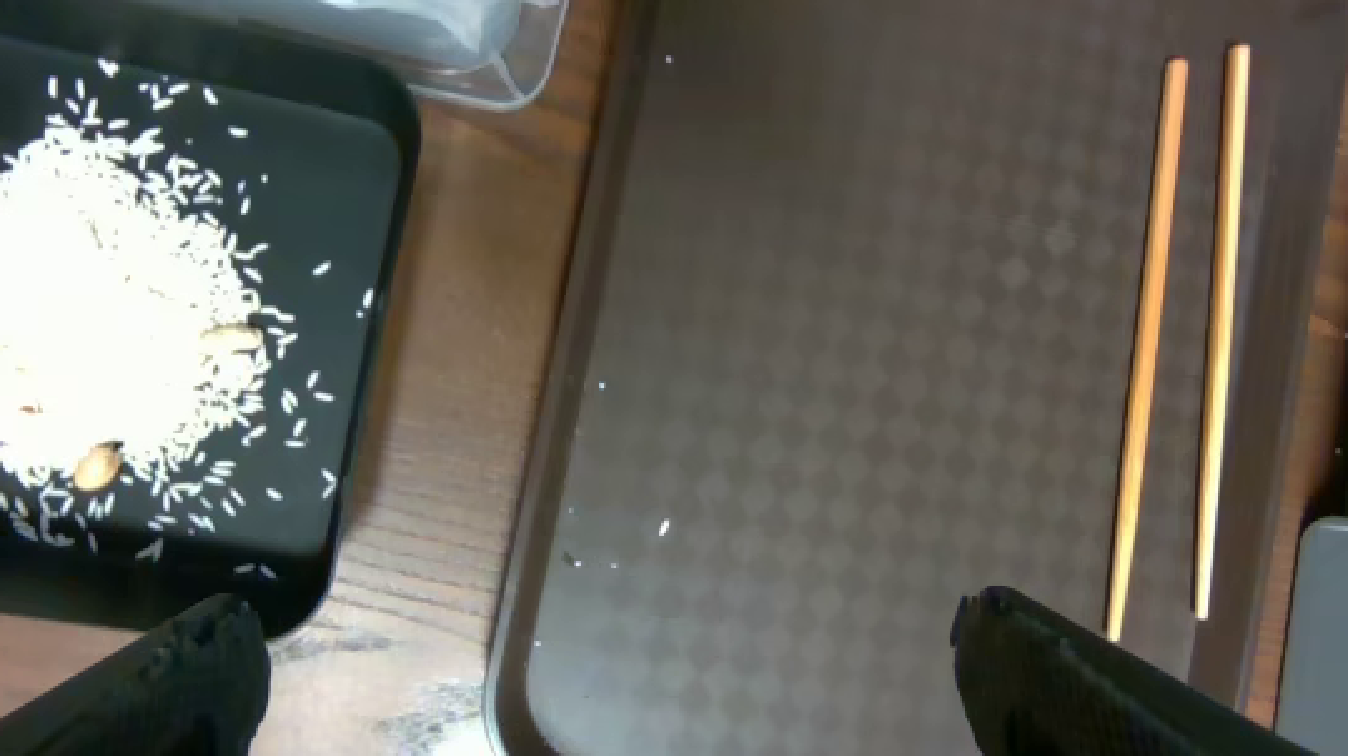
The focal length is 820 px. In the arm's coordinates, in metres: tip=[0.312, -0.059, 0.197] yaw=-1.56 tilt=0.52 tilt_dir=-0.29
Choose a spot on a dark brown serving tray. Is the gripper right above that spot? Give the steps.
Dark brown serving tray: at (830, 434)
Where the gripper would land: (508, 461)
Offset right in the image: about 0.124 m
Offset up in the image: about 0.010 m
Image right, in the arm's axes = (cos(yaw), sin(yaw)) = (cos(-1.56), sin(-1.56)) = (0.011, -1.000)
Image up, in the arm's axes = (-sin(yaw), cos(yaw)) = (1.000, 0.011)
Move = offset right * image right + offset up * image up = 0.124 * (0.011, -1.000) + 0.010 * (1.000, 0.011) = (0.011, -0.124) m
Target = tip + move = (0.312, -0.059) + (0.011, -0.124) = (0.323, -0.183) m
Length of the move = sqrt(0.011^2 + (-0.124)^2) = 0.124 m
Lined up (within 0.02 m)? 0.124 >= 0.02, so no
